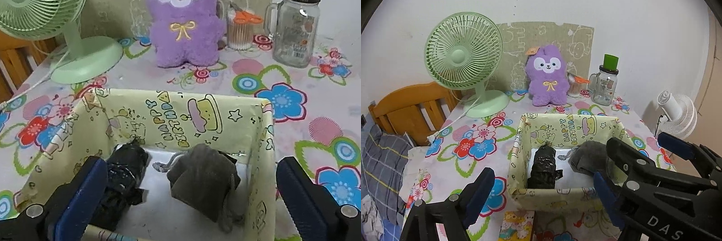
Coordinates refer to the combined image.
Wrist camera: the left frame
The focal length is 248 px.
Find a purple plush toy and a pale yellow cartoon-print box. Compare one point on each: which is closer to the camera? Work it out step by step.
Purple plush toy: at (183, 19), depth ≈ 41.7 cm
Pale yellow cartoon-print box: at (265, 140), depth ≈ 19.2 cm
Compare the depths: 19.2 < 41.7
Answer: pale yellow cartoon-print box
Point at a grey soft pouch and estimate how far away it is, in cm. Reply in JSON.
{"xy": [205, 184], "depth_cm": 21.1}
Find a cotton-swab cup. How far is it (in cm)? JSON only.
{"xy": [241, 31], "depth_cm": 46.8}
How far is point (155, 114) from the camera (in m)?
0.257
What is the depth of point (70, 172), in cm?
21.5
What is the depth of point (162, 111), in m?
0.254
